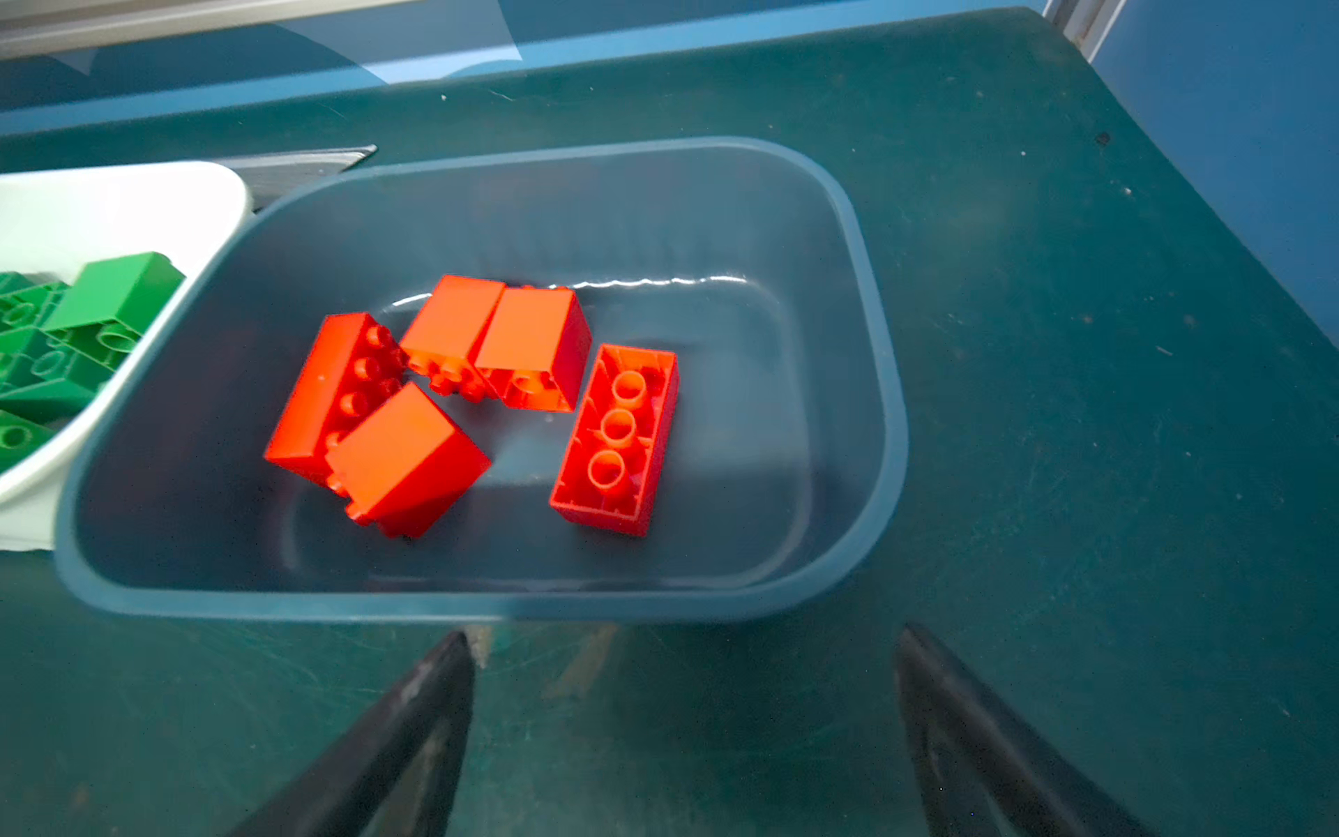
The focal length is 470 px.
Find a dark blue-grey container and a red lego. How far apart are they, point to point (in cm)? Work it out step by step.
Dark blue-grey container: pixel (704, 245), depth ≈ 21.7 cm
Red lego: pixel (621, 434), depth ≈ 18.0 cm
Difference in the image plane ≈ 8.5 cm
Depth difference = 21.7 - 18.0 = 3.7 cm
Total distance = sqrt(difference in the image plane^2 + depth difference^2) = sqrt(8.5^2 + 3.7^2) = 9.3 cm
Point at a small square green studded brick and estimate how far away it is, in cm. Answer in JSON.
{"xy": [127, 280], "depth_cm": 20.4}
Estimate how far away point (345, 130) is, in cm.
34.9
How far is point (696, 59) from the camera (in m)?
0.345
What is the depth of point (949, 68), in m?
0.305
